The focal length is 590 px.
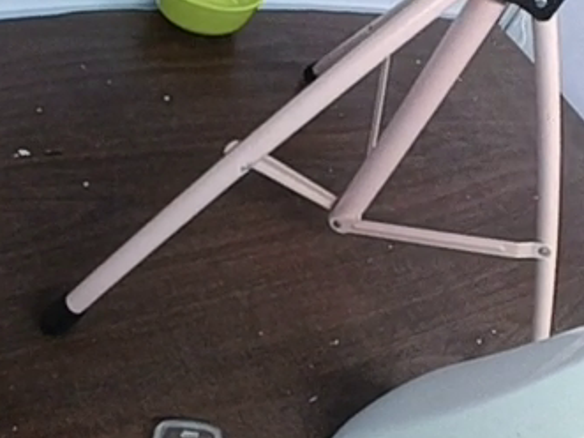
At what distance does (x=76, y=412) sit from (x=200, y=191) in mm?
146

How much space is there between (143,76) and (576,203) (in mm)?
492

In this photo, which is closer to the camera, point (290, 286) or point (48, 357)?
point (48, 357)

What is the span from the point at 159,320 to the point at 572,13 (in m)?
0.809

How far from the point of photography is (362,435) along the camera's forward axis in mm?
323

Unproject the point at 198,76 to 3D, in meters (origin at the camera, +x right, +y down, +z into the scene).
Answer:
(-0.085, -0.130, 0.530)

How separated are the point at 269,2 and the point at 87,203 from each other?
377mm

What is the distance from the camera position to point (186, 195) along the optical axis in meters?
0.301

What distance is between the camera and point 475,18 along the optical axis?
290mm

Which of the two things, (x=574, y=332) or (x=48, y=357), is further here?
(x=48, y=357)

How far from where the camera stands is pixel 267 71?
57.2 centimetres

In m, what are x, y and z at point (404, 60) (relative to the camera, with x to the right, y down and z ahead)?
(0.136, -0.188, 0.686)

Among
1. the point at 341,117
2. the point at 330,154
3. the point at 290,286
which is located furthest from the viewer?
the point at 341,117

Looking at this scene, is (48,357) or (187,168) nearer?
(48,357)

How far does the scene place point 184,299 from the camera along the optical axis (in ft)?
1.261

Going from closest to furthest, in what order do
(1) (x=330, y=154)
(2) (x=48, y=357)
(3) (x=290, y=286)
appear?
(2) (x=48, y=357)
(3) (x=290, y=286)
(1) (x=330, y=154)

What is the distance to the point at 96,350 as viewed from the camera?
0.340 meters

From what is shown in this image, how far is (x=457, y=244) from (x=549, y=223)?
0.202ft

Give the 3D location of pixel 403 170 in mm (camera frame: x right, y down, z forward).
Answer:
(105, -45, 552)

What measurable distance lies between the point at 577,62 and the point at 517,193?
39.2 cm

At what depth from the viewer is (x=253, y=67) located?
1.862 ft

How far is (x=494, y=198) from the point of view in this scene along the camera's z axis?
1.909 feet

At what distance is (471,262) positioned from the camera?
0.511 m
